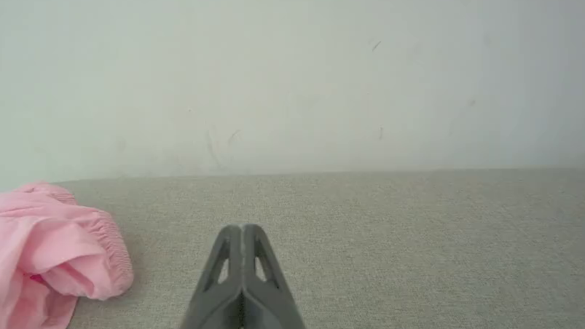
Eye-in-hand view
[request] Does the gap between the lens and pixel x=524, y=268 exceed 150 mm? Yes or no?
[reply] yes
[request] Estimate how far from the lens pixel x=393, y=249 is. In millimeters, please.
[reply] about 314 mm
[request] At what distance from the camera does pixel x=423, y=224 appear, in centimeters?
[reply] about 34.9 cm
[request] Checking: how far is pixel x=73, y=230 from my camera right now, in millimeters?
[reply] about 226 mm
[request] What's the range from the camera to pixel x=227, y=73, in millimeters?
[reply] about 515 mm
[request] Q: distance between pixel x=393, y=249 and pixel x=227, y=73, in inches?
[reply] about 13.2 in
